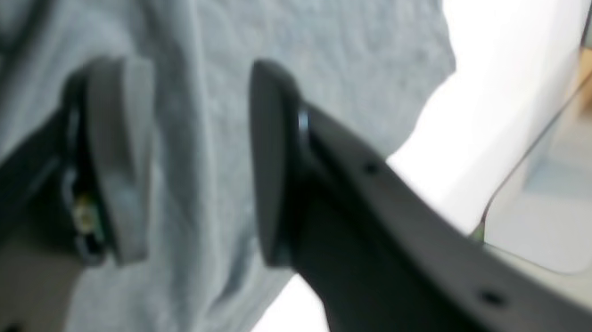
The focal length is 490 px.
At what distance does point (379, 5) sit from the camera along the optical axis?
303 mm

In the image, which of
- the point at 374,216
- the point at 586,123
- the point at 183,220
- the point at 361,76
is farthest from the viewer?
the point at 586,123

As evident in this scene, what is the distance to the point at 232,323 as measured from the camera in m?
0.30

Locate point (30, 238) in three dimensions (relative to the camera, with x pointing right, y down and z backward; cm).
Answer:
(-4.1, 1.1, -7.0)

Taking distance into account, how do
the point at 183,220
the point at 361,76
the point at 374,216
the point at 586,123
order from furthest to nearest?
the point at 586,123
the point at 361,76
the point at 183,220
the point at 374,216

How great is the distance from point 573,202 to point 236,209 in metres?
0.58

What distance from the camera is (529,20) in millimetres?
520

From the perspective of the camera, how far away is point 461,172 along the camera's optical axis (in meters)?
0.53

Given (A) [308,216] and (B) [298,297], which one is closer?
(A) [308,216]

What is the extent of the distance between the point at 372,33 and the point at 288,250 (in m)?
0.24

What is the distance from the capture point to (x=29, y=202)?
2.70 inches

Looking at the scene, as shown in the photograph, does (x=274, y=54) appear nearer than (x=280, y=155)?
No

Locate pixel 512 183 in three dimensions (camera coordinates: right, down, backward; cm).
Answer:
(27.0, 2.0, -69.7)

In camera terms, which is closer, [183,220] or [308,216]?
[308,216]

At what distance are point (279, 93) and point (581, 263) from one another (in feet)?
2.15

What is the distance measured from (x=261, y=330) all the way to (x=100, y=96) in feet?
0.91

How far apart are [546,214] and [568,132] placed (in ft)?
0.51

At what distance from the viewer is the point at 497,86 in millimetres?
521

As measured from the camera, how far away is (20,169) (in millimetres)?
75

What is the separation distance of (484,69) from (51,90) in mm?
411

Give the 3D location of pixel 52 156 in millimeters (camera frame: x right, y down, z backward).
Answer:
(-42, -2, -79)

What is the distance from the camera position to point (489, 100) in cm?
51.1

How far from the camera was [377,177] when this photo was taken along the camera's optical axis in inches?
3.17
